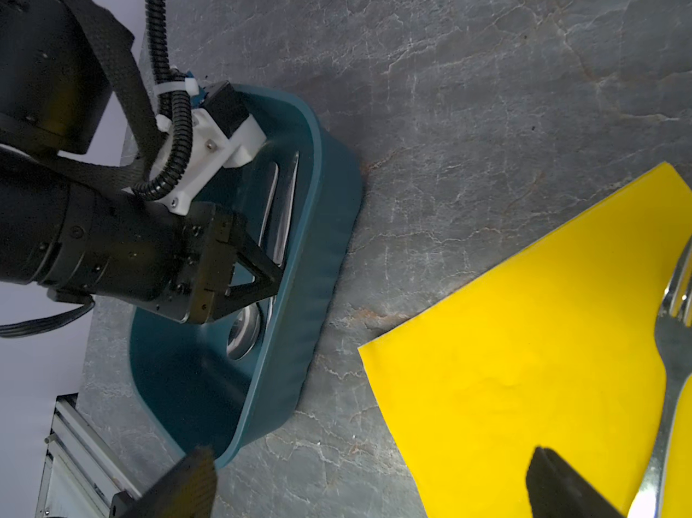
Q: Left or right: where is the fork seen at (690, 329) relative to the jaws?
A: Pretty sure it's right.
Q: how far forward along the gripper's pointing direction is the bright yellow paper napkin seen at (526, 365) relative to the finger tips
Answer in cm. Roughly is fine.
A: Still 9 cm.
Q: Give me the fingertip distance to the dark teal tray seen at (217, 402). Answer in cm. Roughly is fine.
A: The fingertips are 27 cm from the dark teal tray seen at (217, 402).
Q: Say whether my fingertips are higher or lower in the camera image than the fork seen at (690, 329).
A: In the camera image, the fingertips appear lower than the fork seen at (690, 329).
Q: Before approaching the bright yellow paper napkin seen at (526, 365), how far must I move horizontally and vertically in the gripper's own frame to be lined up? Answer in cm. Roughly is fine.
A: Aligning the claw with the bright yellow paper napkin seen at (526, 365) in the gripper's frame takes 9 cm to the right and 5 cm down.
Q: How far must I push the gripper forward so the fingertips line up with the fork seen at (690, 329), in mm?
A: Around 72 mm forward.
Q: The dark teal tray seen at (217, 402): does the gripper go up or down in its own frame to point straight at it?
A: To aim directly at the dark teal tray seen at (217, 402), the end effector must shift, in its own frame, down.
